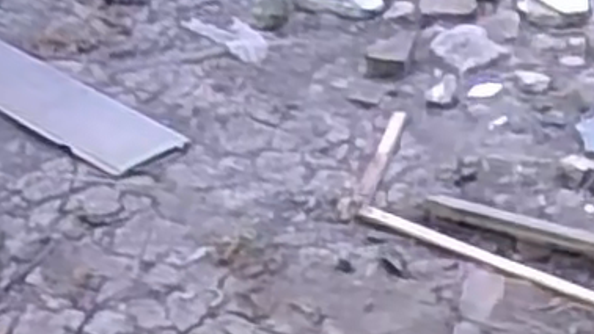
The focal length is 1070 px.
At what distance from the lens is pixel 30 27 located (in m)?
1.643

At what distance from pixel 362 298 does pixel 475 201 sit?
0.675ft

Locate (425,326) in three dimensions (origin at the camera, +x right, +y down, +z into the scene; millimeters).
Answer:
(138, 173, 1145)

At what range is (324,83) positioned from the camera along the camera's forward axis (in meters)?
1.524

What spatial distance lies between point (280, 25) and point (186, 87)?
0.612ft

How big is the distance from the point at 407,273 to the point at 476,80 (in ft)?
1.277

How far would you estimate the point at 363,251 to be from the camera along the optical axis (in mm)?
1231

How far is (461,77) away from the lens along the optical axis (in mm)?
1480

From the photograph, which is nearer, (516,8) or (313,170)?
(313,170)

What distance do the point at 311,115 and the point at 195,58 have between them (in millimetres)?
215

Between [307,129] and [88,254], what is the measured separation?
1.131 feet

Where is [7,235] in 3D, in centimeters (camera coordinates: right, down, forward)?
(-33.0, 7.9, 125.7)

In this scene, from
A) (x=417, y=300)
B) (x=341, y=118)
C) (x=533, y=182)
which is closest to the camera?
(x=417, y=300)

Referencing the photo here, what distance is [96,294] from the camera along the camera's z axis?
1.178 meters

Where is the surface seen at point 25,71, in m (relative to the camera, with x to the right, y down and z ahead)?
(-0.373, -0.132, 1.526)

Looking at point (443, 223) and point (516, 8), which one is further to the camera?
point (516, 8)

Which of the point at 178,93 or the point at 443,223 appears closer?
the point at 443,223

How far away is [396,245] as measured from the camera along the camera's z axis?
4.033 feet

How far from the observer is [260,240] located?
124.1cm

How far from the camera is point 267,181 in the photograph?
133.3 centimetres

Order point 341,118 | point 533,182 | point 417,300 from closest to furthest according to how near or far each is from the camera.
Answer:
1. point 417,300
2. point 533,182
3. point 341,118

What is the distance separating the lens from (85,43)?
1.601 m

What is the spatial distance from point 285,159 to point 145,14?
43.0 cm
